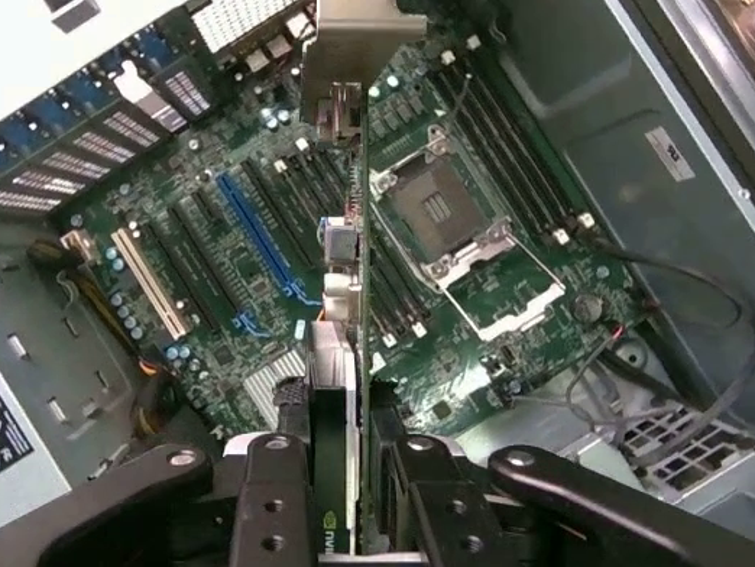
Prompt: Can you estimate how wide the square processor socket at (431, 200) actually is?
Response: 4.8 centimetres

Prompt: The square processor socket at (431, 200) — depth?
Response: 39.8 centimetres

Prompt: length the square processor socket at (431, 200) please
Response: 6.9 centimetres

